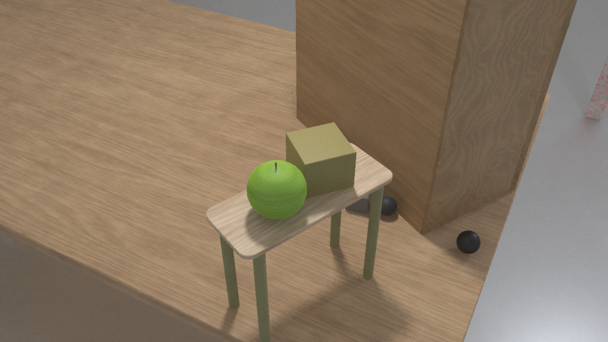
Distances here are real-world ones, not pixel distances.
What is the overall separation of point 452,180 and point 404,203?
0.369 feet

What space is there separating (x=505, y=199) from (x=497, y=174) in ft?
0.267

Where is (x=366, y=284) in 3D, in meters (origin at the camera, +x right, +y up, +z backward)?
(0.110, -0.198, -0.982)

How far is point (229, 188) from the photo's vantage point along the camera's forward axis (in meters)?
1.173

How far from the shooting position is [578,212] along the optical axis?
2.014 m

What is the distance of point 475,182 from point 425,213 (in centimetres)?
11.8

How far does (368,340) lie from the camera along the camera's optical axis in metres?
0.898

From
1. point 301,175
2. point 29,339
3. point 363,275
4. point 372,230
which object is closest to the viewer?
point 301,175

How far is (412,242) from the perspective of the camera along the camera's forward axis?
3.471 feet

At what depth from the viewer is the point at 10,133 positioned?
51.89 inches

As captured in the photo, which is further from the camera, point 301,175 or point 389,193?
point 389,193

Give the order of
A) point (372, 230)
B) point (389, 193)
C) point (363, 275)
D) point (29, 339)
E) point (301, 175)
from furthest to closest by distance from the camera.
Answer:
point (29, 339) > point (389, 193) > point (363, 275) > point (372, 230) > point (301, 175)

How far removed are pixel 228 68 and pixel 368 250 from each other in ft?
2.625

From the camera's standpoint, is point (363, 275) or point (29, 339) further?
point (29, 339)

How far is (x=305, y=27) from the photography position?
117.8 centimetres

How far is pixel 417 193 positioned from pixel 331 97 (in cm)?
29.0

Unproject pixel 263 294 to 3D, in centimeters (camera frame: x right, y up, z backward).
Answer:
(-5.7, -17.6, -80.2)

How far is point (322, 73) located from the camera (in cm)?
118.4

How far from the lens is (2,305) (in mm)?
1704

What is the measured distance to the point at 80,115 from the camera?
1374 millimetres

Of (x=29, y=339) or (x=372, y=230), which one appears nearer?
(x=372, y=230)

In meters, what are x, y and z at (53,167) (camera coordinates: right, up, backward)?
(-0.543, 0.007, -1.222)

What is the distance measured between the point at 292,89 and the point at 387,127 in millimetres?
479
